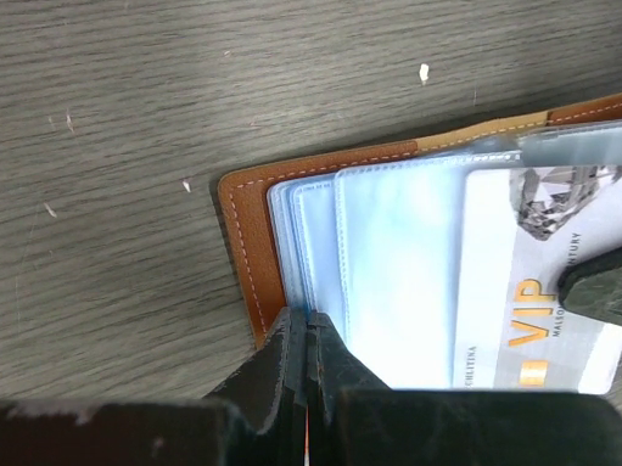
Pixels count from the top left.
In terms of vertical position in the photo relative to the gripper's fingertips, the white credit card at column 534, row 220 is further up.
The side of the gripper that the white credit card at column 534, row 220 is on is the right.
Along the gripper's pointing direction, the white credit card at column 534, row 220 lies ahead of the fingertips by 1.5 centimetres.
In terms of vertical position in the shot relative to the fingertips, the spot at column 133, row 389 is further down.
